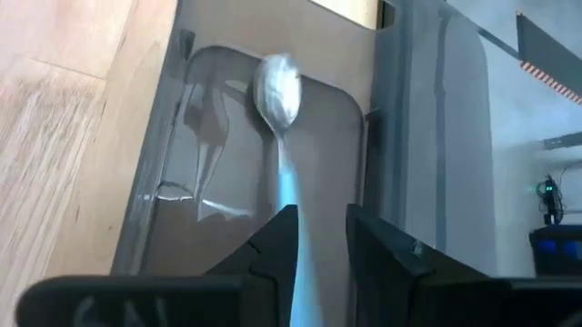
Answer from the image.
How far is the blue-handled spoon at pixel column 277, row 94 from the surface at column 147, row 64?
70 mm
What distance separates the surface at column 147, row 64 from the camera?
154 mm
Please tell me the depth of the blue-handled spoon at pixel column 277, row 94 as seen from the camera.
166 mm
